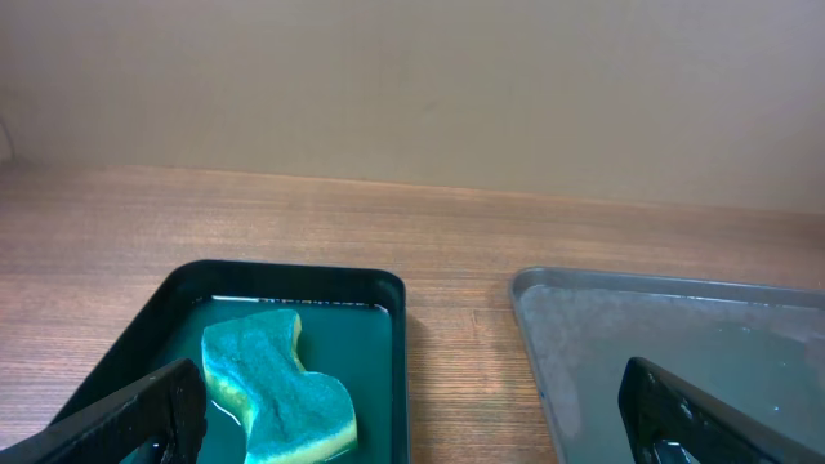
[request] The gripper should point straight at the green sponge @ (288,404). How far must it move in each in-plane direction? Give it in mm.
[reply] 72 millimetres to the left, 123 millimetres down.
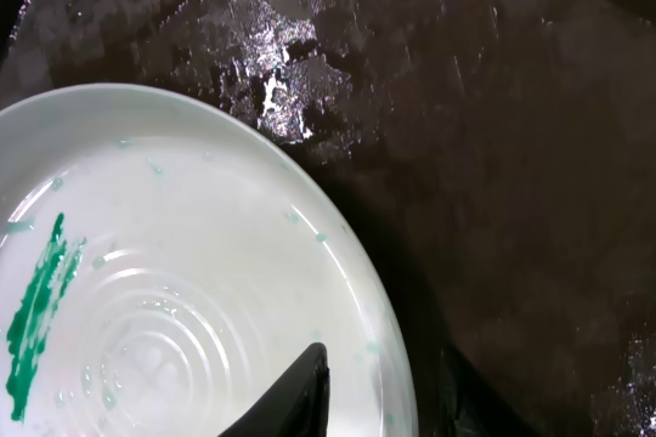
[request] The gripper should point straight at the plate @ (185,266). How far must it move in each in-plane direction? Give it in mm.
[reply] 66 millimetres to the left, 1 millimetre up.
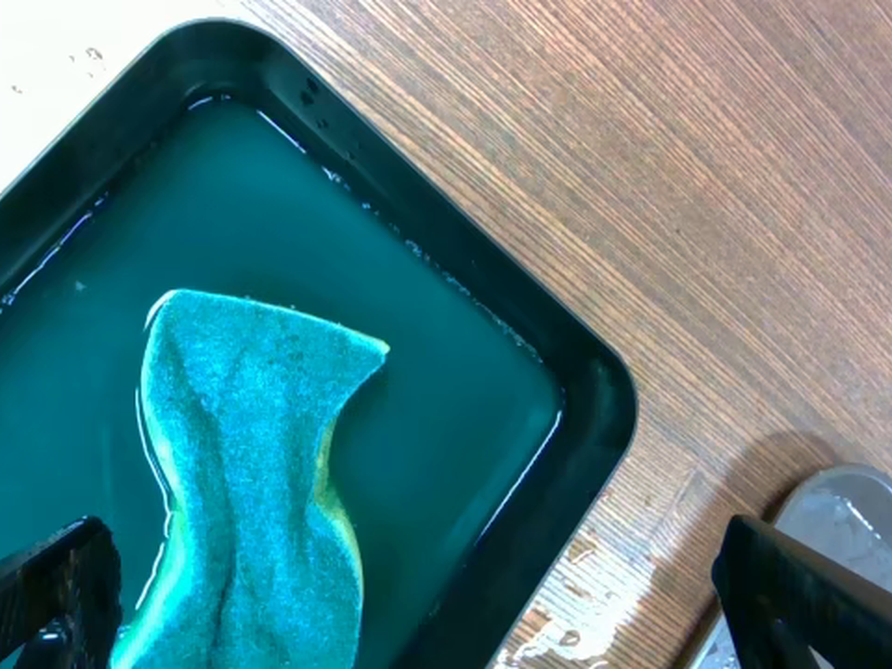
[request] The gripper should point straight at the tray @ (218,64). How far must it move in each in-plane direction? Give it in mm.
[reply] 61 millimetres to the left, 66 millimetres up.
